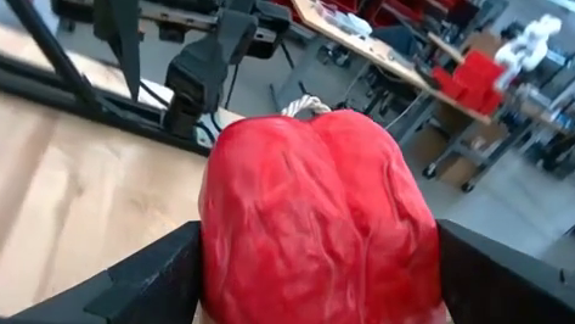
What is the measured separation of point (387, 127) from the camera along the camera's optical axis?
3599 mm

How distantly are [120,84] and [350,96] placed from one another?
323.8cm

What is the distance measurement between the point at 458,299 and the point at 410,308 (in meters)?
0.012

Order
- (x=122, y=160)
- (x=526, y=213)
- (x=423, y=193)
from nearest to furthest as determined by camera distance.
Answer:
(x=122, y=160)
(x=423, y=193)
(x=526, y=213)

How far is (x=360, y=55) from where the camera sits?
259.0cm

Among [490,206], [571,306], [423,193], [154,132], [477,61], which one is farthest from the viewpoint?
[490,206]

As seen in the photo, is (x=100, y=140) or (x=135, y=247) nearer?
(x=135, y=247)

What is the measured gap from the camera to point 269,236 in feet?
0.297

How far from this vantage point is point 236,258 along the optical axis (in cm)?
9.1

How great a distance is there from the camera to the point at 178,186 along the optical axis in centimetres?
58.9

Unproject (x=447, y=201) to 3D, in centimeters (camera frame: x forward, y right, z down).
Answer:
(340.3, 137.6, 34.1)

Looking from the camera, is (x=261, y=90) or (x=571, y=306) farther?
(x=261, y=90)

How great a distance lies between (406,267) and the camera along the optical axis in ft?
0.313

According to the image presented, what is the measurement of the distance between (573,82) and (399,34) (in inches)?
101.77

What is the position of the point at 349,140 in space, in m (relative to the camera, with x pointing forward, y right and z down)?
(0.108, 0.017, -0.006)

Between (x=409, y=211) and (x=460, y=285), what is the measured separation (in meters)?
0.020

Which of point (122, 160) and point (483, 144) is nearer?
point (122, 160)

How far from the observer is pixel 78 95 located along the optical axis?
57.2 cm

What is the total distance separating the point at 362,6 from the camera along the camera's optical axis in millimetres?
4146

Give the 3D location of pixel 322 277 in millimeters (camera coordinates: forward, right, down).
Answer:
(90, 8, 26)

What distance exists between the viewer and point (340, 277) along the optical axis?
0.091 meters

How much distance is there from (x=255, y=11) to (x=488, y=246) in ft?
0.949

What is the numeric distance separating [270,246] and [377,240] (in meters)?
0.026
